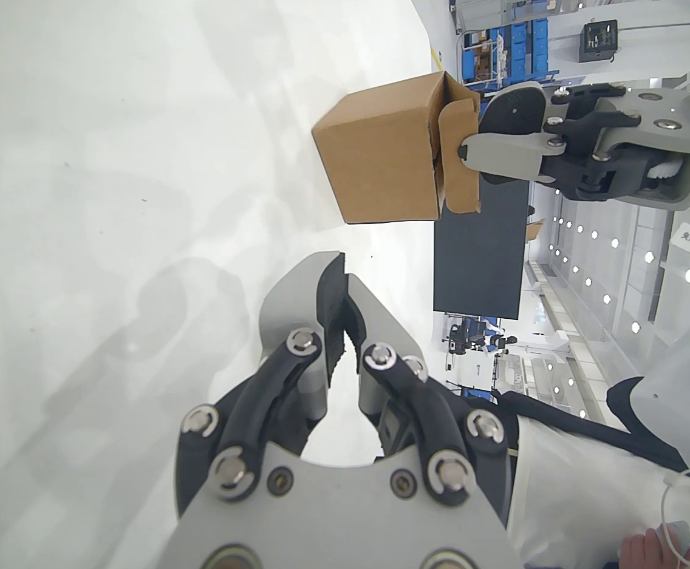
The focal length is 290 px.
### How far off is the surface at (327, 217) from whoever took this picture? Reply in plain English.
Seen from the camera, the surface at (327, 217) lies at a depth of 0.235 metres.

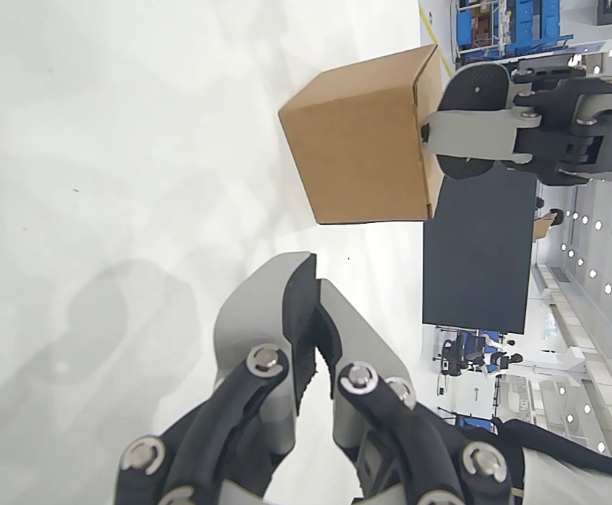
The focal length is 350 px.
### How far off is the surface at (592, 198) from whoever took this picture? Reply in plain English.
Seen from the camera, the surface at (592, 198) lies at a depth of 6.411 metres.

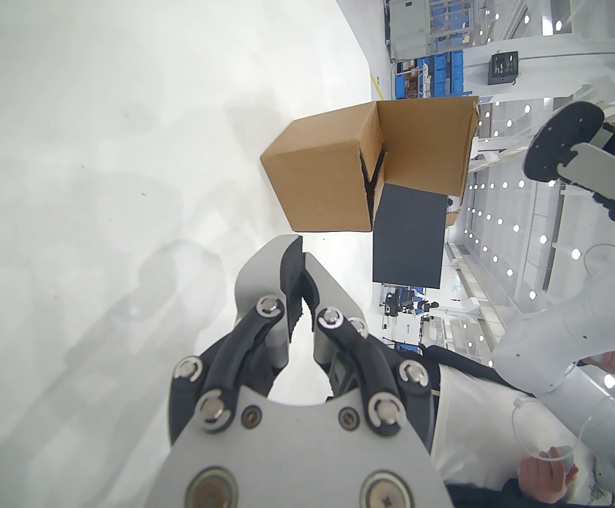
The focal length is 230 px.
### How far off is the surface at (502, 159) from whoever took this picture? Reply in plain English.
Seen from the camera, the surface at (502, 159) lies at a depth of 5.952 metres.

